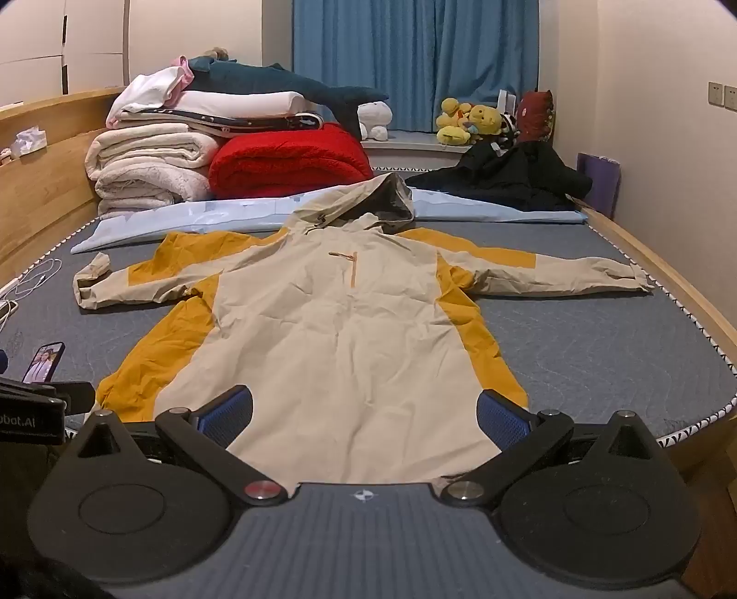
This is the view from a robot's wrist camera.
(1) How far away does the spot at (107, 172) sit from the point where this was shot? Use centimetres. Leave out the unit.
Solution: 102.1
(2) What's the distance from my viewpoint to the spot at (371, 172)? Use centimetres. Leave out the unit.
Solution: 112.9
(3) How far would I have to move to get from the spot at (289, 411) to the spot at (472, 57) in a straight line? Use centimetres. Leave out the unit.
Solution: 231.9
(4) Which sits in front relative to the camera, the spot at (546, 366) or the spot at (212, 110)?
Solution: spot at (546, 366)
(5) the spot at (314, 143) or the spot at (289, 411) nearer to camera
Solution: spot at (289, 411)
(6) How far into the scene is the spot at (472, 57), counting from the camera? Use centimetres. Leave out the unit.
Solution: 169.4
